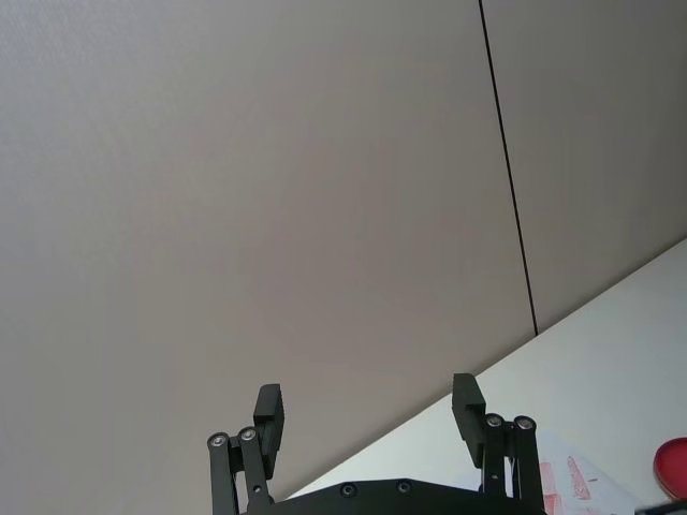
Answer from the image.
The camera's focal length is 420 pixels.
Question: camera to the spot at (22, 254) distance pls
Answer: 0.285 meters.

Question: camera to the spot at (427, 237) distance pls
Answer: 0.424 meters.

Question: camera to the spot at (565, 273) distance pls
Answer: 0.516 meters.

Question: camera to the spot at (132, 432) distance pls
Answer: 0.331 meters.

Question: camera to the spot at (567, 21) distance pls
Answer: 0.462 meters.

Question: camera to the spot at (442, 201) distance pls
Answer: 0.426 meters.

